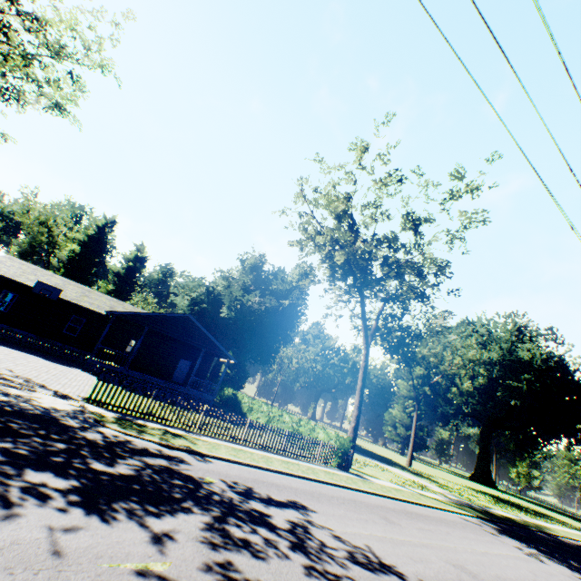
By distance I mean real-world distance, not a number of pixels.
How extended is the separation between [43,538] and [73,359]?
28536mm

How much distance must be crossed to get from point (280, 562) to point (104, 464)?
4600mm

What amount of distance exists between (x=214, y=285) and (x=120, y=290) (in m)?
27.7

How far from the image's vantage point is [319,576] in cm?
537

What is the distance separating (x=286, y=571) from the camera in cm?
518

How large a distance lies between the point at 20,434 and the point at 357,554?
850 cm

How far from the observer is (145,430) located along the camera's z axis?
10.8 m

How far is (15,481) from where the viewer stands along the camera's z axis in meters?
5.02

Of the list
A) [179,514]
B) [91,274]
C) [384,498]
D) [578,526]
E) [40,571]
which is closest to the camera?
[40,571]

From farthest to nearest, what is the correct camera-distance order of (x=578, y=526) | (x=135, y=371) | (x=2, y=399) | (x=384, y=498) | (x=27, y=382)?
(x=578, y=526)
(x=135, y=371)
(x=384, y=498)
(x=27, y=382)
(x=2, y=399)

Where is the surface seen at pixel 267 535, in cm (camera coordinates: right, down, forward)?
(-50, 529, 628)

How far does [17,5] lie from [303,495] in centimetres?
2657

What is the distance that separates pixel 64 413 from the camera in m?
9.57

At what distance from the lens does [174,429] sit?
41.2ft

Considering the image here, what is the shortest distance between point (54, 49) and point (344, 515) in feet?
88.1

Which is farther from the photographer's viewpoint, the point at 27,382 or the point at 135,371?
the point at 135,371

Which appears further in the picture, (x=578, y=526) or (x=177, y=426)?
(x=578, y=526)

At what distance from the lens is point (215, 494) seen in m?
7.50

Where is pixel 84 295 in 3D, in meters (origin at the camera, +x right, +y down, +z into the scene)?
(-19.32, 0.47, 27.30)

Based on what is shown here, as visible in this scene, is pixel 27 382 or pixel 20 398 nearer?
pixel 20 398

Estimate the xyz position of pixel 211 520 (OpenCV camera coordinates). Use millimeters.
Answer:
(-1642, 4812, 6074)

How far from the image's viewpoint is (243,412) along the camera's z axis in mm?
29438

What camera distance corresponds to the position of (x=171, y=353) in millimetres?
28688
